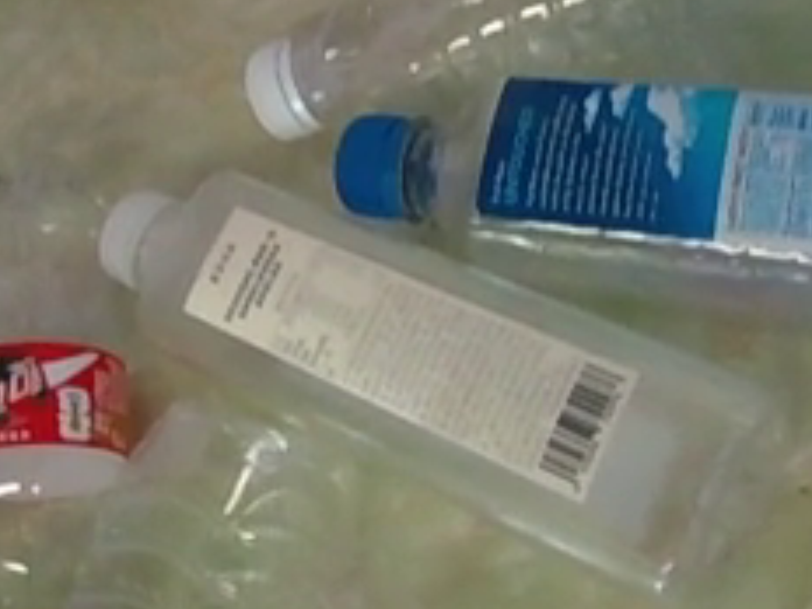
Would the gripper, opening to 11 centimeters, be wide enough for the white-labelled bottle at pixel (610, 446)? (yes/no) Yes.
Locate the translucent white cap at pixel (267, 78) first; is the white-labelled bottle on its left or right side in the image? right
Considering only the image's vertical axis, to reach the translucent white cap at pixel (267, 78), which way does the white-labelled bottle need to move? up
